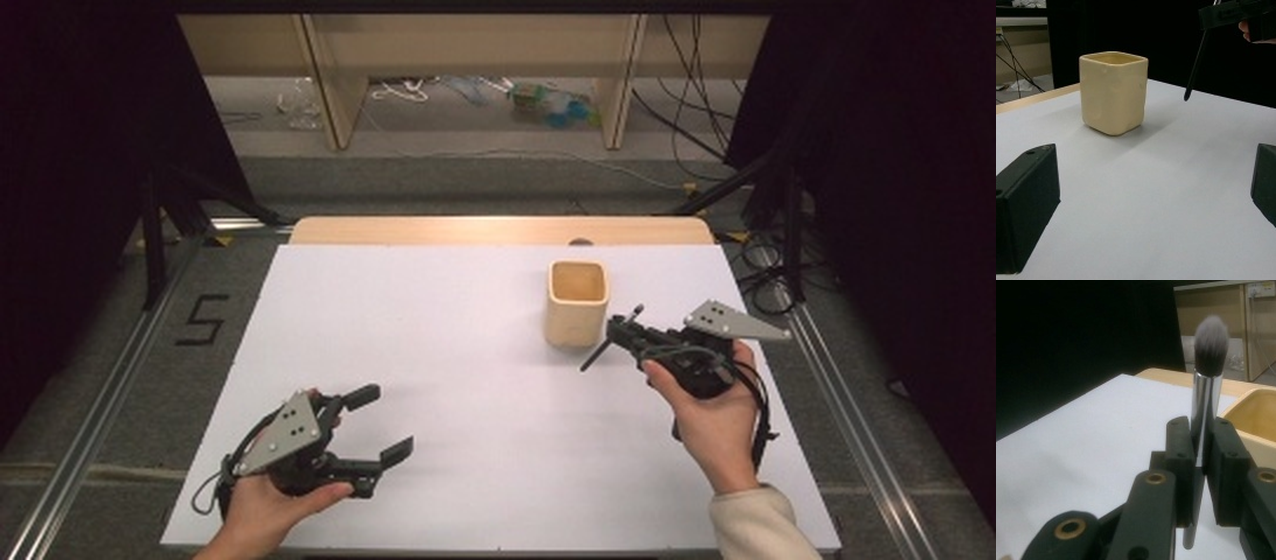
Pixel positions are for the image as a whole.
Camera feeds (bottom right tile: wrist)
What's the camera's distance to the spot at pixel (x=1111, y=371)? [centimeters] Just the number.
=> 127.7
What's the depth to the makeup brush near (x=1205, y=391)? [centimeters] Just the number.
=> 7.6
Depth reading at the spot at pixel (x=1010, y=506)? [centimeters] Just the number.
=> 37.2
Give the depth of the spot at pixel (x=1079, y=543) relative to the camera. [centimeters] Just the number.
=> 5.5
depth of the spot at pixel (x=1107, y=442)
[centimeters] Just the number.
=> 43.8
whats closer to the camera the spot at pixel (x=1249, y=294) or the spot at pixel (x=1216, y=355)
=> spot at pixel (x=1216, y=355)
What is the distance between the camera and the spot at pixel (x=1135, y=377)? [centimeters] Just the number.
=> 64.3
